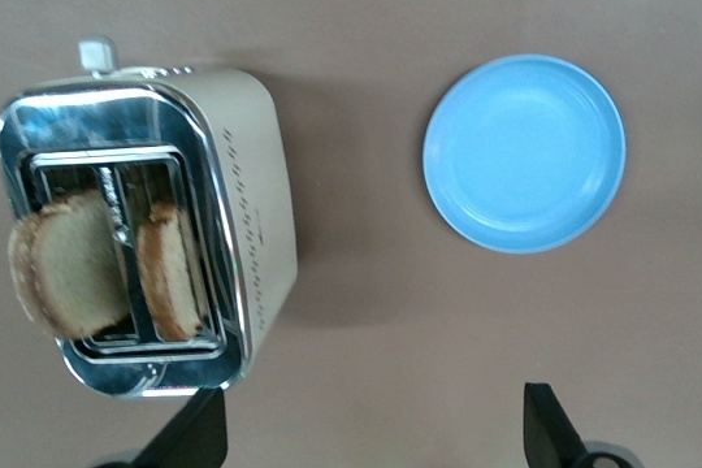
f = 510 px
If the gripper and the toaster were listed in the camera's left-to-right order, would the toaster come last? No.
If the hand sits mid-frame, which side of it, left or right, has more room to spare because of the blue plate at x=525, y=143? Left.
